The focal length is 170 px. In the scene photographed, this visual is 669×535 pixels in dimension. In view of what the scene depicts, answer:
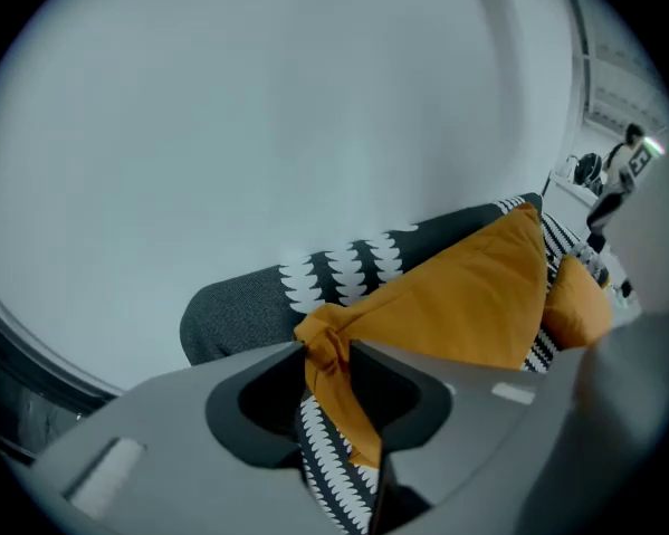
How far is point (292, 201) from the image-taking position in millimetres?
194

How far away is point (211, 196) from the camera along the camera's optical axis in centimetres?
15.0

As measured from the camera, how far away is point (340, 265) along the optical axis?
254 mm

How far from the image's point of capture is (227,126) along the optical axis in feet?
0.384

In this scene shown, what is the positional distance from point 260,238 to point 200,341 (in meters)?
0.184

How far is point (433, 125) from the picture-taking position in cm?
18.9

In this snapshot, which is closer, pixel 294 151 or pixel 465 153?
pixel 294 151

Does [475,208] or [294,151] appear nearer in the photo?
[294,151]

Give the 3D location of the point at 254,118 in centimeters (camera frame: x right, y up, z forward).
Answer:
(-7.8, 14.6, 12.3)

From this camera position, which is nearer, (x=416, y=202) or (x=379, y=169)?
(x=379, y=169)

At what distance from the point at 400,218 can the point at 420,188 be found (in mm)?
64

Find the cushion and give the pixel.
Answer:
[457,302]

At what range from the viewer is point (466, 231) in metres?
0.327

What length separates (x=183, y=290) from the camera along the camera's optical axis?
0.654 ft

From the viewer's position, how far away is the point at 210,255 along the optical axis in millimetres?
189

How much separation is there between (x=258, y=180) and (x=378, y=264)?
0.671 feet

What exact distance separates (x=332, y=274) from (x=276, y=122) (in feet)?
0.664

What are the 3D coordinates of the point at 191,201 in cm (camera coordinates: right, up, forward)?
(-15.6, 7.2, 14.3)
